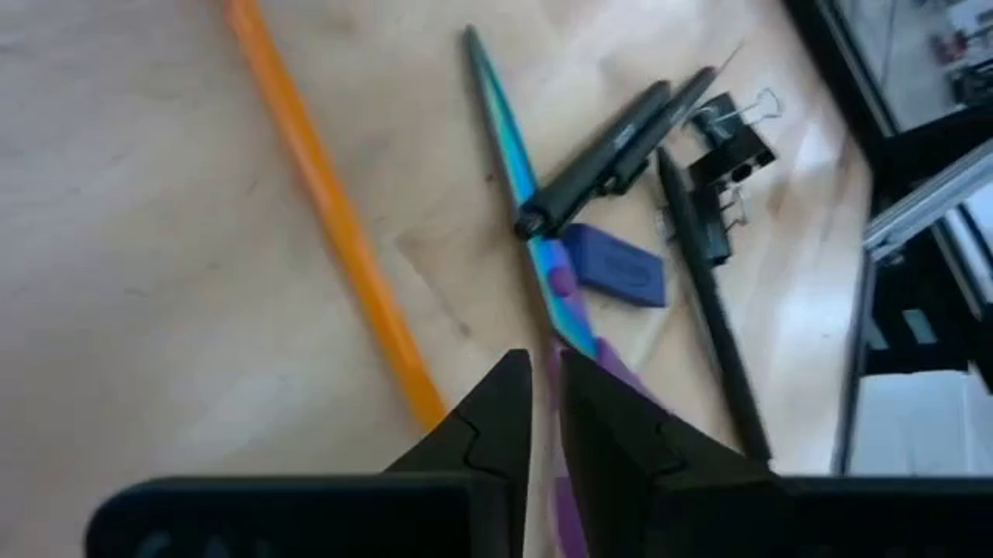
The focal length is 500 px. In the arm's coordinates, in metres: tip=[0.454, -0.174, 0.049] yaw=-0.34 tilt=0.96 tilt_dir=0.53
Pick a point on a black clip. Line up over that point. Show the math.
Black clip: at (728, 130)
Where the gripper would land: (455, 385)
Gap right in the picture ≈ 0.136 m
Gap up in the picture ≈ 0.130 m
Picture right, in the arm's axes = (cos(yaw), sin(yaw)) = (cos(-0.34), sin(-0.34)) = (0.943, -0.333)
Picture up, in the arm's axes = (-sin(yaw), cos(yaw)) = (0.333, 0.943)
Move = gap right × picture right + gap up × picture up = 0.136 × (0.943, -0.333) + 0.130 × (0.333, 0.943) = (0.172, 0.077) m
New position = tip + move = (0.454, -0.174) + (0.172, 0.077) = (0.626, -0.097) m
Distance to move = √(0.172² + 0.077²) = 0.188 m
Lined up before moving (within 0.02 m)? 0.188 ≥ 0.02, so no
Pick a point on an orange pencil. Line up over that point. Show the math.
Orange pencil: at (334, 217)
Where the gripper would land: (455, 385)
Gap right in the picture ≈ -0.038 m
Gap up in the picture ≈ 0.038 m
Picture right, in the arm's axes = (cos(yaw), sin(yaw)) = (cos(-0.34), sin(-0.34)) = (0.943, -0.333)
Picture up, in the arm's axes = (-sin(yaw), cos(yaw)) = (0.333, 0.943)
Move = gap right × picture right + gap up × picture up = -0.038 × (0.943, -0.333) + 0.038 × (0.333, 0.943) = (-0.023, 0.048) m
New position = tip + move = (0.454, -0.174) + (-0.023, 0.048) = (0.431, -0.126) m
Distance to move = √((-0.023)² + 0.048²) = 0.053 m
Lined up before moving (within 0.02 m)? 0.053 ≥ 0.02, so no
